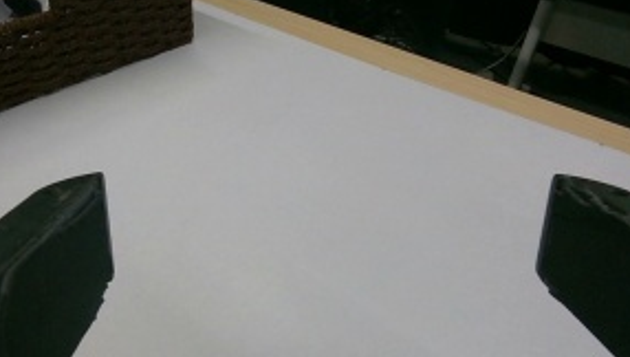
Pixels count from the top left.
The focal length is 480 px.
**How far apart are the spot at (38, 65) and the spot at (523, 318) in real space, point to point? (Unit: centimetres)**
39.0 centimetres.

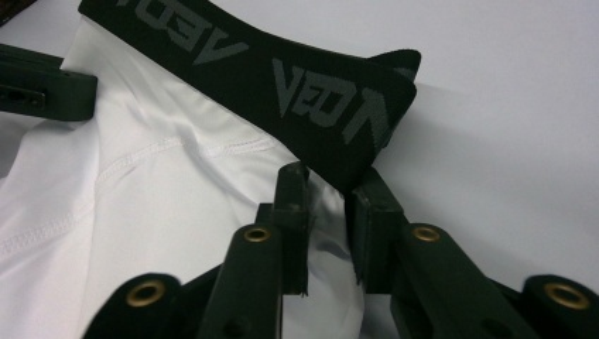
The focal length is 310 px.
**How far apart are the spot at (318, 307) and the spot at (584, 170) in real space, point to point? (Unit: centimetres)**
9.8 centimetres.

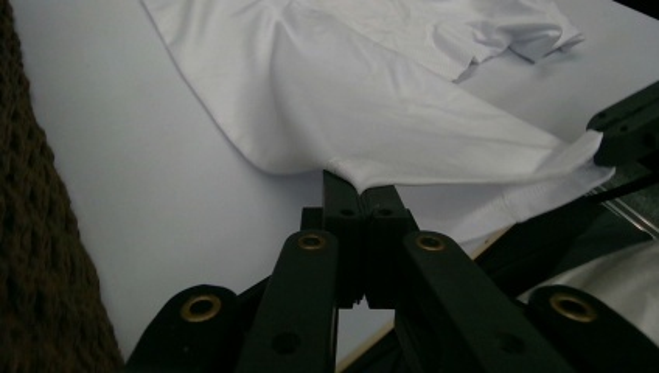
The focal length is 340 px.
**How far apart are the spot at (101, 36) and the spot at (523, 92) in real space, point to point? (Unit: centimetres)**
35.5 centimetres.

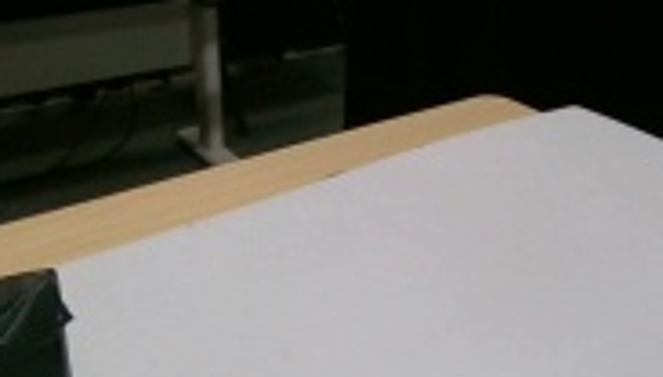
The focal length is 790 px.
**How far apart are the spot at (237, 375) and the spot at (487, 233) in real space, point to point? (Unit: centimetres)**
20.7 centimetres.

